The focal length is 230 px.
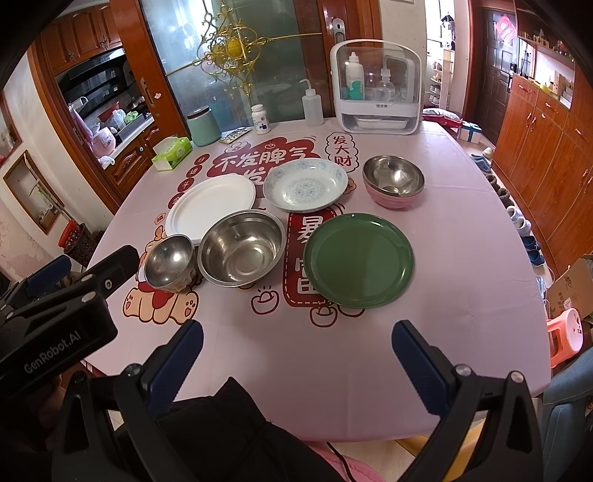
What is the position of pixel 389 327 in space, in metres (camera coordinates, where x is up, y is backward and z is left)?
(-0.103, -0.292, -0.130)

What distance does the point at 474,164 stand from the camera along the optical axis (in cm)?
46.8

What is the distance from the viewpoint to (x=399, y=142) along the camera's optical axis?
1.820ft

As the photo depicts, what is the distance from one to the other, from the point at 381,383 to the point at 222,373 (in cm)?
22.5

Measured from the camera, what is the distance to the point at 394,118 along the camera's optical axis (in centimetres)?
52.9

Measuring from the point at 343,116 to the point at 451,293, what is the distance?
1.794ft

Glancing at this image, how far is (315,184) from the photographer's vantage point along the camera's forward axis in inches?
18.68

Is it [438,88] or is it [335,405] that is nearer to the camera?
[335,405]

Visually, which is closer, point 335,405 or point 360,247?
point 335,405

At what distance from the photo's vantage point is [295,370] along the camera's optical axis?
27.9 cm

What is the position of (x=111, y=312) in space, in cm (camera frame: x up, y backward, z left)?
(-13.0, -37.3, 42.6)

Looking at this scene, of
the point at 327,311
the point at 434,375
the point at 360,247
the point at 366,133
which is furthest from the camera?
the point at 366,133

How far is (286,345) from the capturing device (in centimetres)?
30.2

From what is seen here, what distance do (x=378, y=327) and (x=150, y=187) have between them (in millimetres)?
785

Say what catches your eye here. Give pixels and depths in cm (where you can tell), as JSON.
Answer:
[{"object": "dark sleeve", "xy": [230, 434]}, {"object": "green plate", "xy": [358, 260], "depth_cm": 35.4}]

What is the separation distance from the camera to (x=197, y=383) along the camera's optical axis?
0.281 metres

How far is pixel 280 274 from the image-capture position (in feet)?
1.210

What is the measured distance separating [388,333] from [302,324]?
0.410 feet
